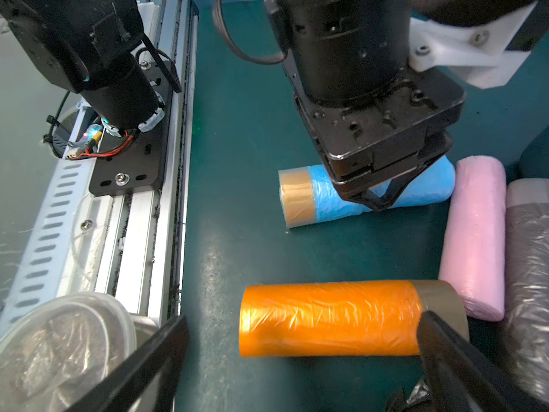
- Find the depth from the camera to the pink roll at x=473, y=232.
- The depth is 7.5 inches.
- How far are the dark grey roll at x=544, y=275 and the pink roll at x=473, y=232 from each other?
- Just about 1.9 inches.
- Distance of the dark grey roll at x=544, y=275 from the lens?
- Close to 6.6 inches.
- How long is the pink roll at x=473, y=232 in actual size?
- Probably 5.3 inches.
